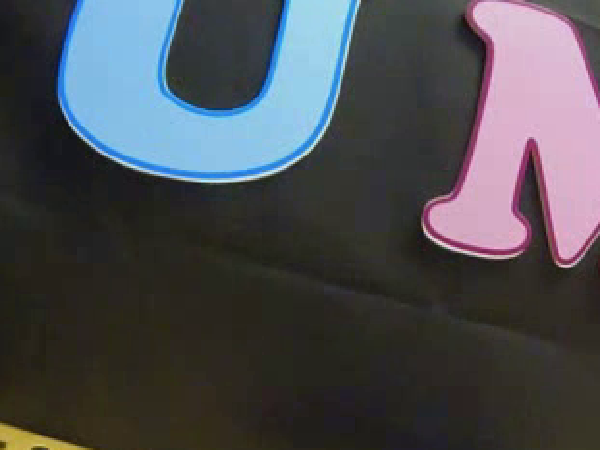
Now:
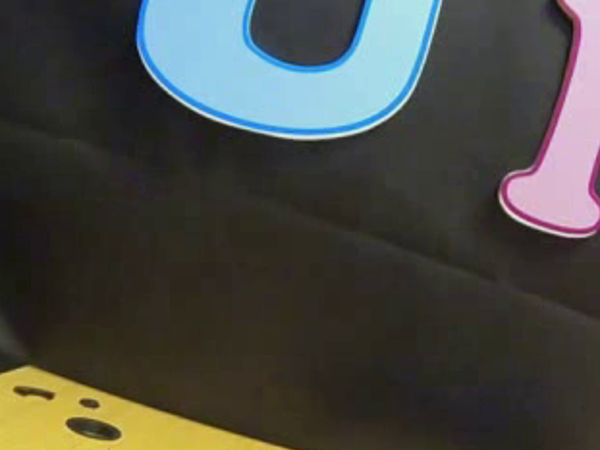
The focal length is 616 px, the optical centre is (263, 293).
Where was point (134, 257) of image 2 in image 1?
[70, 306]
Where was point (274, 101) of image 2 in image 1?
[192, 147]
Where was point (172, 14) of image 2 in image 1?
[90, 66]
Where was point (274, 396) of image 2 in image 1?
[219, 434]
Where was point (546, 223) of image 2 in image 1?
[472, 246]
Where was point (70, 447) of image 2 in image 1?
out of view
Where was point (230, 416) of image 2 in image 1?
out of view
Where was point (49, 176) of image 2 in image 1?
out of view
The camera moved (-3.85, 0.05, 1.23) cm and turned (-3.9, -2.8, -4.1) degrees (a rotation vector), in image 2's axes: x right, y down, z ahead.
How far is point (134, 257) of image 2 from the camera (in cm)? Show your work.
In image 1: (70, 306)
Lens distortion: too large to triangulate
Depth by eye ≈ 62.2 cm
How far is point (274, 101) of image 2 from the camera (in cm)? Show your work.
In image 1: (192, 147)
Lens distortion: too large to triangulate
Depth by eye ≈ 57.2 cm
